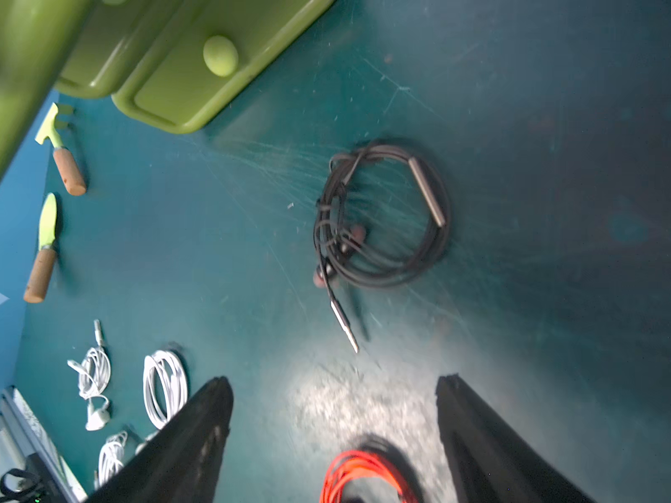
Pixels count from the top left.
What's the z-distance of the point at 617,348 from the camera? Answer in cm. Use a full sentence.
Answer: The point at 617,348 lies at roughly 12.1 cm from the camera.
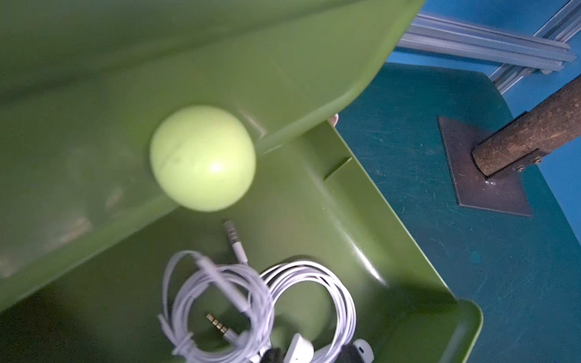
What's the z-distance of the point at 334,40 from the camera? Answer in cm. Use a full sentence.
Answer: The point at 334,40 lies at roughly 7.3 cm from the camera.
